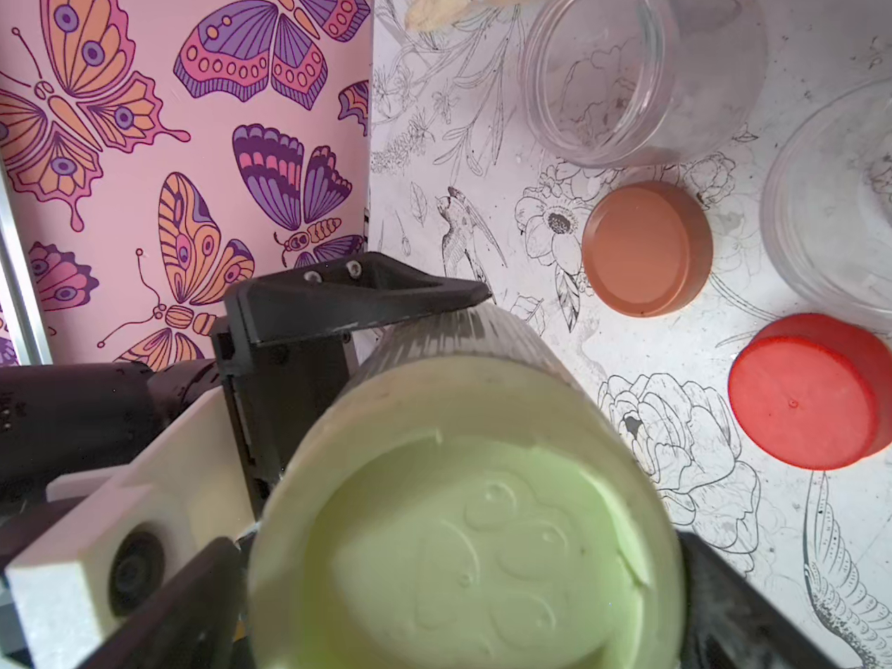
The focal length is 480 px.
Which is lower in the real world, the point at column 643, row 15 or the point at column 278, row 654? the point at column 643, row 15
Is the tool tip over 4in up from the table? yes
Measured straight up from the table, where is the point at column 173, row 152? ~8.5in
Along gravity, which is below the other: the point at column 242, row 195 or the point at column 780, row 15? the point at column 780, row 15
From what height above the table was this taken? ~11.6in
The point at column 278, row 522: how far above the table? ~11.0in
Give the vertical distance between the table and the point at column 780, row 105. ~0.0in
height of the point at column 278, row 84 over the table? ~3.5in
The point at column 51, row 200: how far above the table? ~13.3in
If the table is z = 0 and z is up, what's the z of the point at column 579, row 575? ~9.4in
